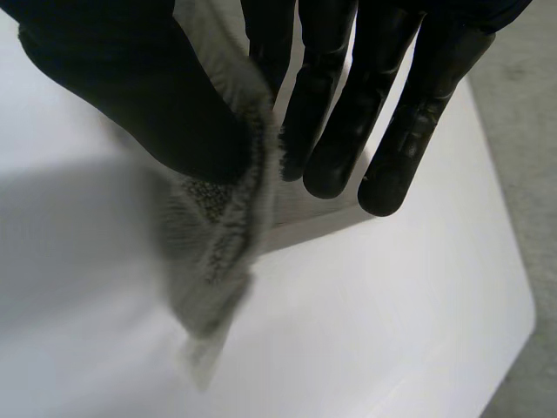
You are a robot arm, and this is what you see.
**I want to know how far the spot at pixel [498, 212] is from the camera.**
Around 22.7 in.

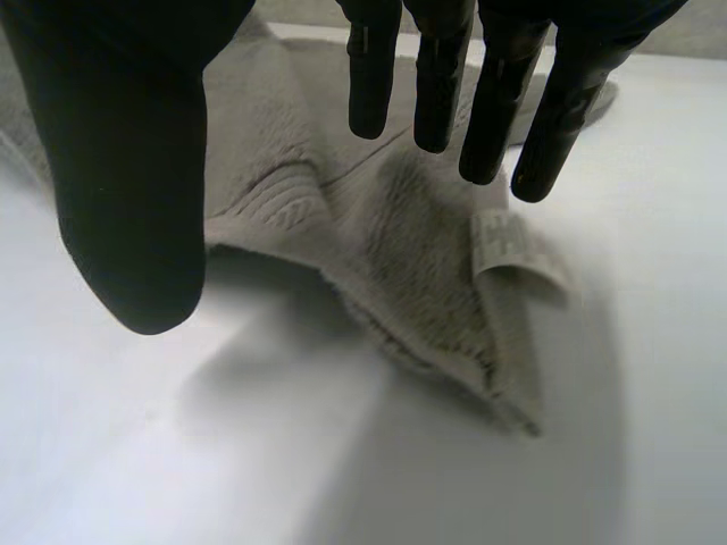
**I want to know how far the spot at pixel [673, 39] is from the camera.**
Around 21.3 in.

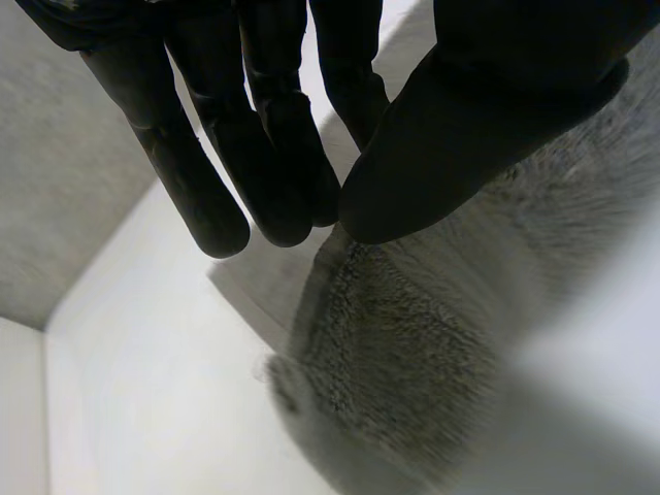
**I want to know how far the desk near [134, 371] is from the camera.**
Around 19.2 in.

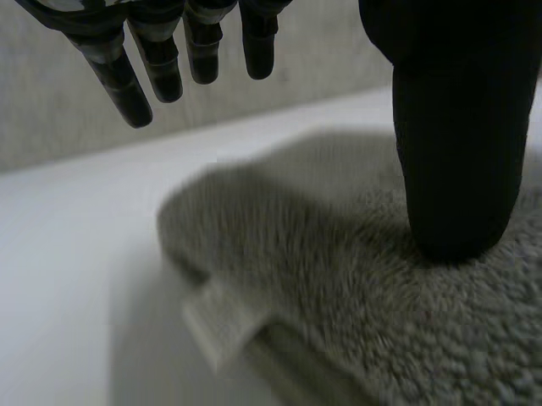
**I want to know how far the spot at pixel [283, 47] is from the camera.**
Around 26.0 in.

